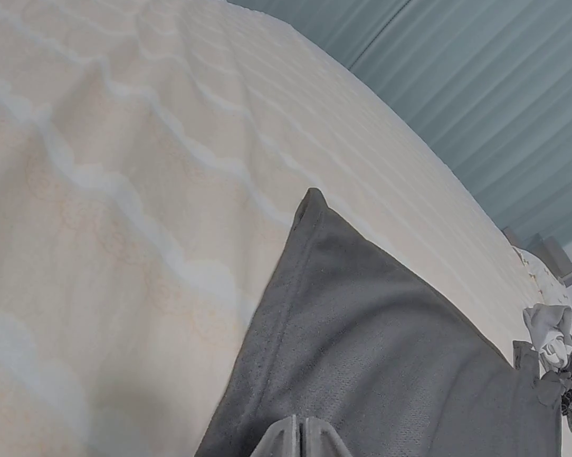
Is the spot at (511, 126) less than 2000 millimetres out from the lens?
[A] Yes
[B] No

[A] Yes

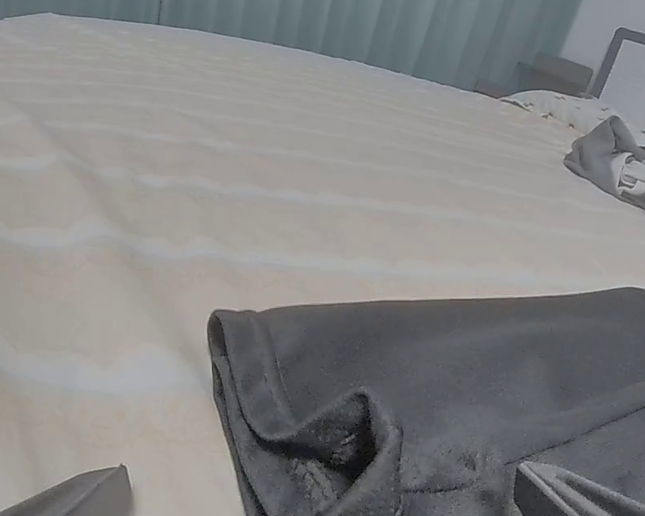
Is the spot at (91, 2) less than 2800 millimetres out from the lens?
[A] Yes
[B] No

[A] Yes

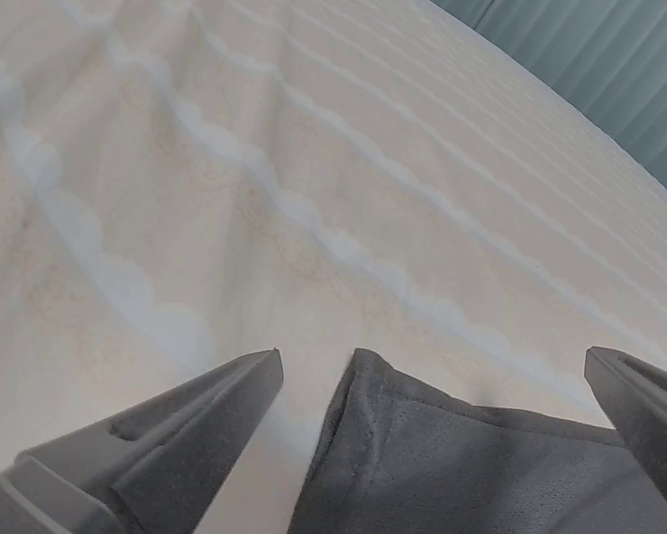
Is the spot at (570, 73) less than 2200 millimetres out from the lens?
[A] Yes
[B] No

[A] Yes

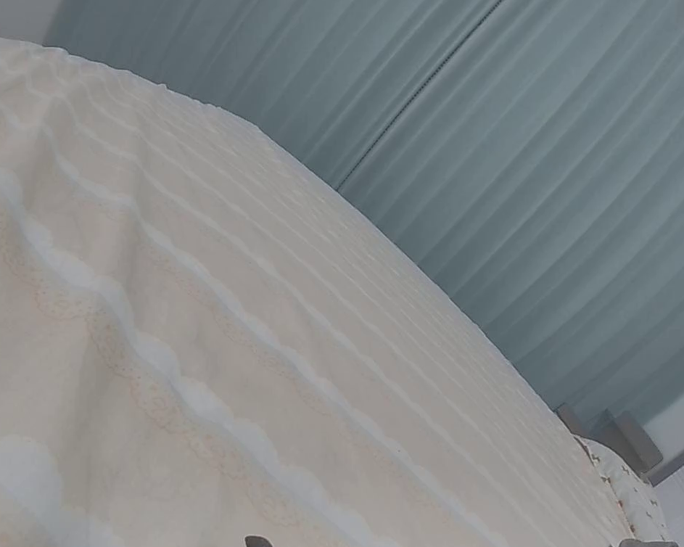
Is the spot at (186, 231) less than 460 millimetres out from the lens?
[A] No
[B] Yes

[B] Yes

